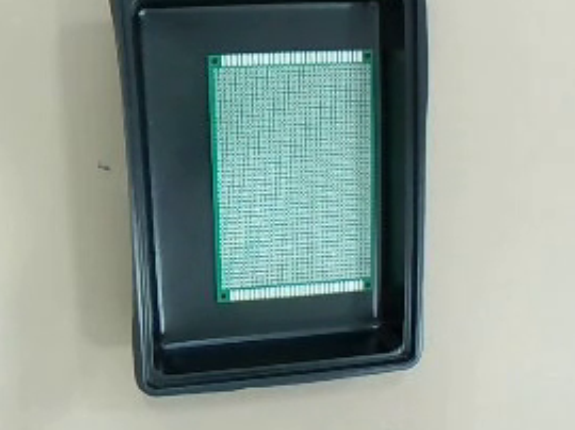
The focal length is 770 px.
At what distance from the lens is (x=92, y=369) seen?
36.6 cm

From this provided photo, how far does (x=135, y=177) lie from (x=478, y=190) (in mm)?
181

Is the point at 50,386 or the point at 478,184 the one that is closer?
the point at 50,386

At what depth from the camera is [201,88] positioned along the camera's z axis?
34.6 centimetres

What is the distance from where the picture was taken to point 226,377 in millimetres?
356

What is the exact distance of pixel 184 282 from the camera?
1.196 feet

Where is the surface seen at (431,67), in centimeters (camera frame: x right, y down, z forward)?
(7.2, -7.2, 37.2)

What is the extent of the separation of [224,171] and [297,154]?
35mm

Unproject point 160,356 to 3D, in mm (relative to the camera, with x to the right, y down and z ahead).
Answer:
(-59, 67, 357)

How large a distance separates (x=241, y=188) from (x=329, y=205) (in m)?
0.044

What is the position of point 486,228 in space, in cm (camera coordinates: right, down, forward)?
(10.6, 0.7, 39.9)

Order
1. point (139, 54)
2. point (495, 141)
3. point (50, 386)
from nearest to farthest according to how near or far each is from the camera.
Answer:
point (139, 54) → point (50, 386) → point (495, 141)

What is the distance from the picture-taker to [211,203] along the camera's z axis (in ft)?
1.179

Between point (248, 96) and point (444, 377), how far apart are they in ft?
0.619

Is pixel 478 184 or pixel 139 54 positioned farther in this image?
pixel 478 184

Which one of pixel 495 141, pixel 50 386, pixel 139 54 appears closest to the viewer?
pixel 139 54

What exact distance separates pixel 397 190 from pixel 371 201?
0.019 metres

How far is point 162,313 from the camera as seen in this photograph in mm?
362

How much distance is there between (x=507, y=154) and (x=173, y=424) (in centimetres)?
22.3

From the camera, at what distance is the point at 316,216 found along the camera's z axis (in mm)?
373

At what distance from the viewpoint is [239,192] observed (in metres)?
0.361

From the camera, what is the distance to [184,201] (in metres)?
0.356
